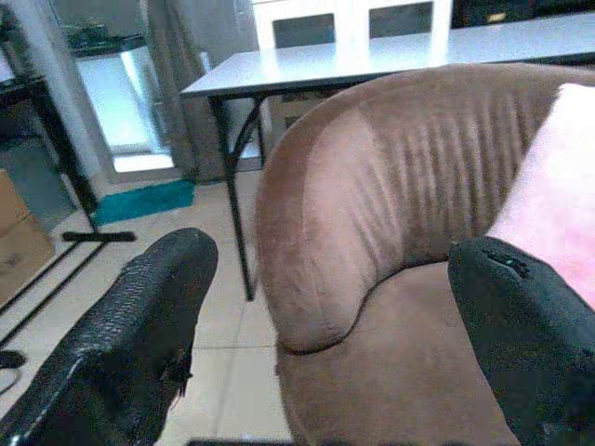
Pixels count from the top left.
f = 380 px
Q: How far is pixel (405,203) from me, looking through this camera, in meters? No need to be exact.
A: Roughly 0.72 m.
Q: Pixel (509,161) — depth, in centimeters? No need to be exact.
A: Roughly 71 cm.
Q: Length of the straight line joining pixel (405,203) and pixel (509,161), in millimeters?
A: Roughly 214 mm.
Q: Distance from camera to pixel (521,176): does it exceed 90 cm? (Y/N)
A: N.
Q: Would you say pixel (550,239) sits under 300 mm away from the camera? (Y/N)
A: N.
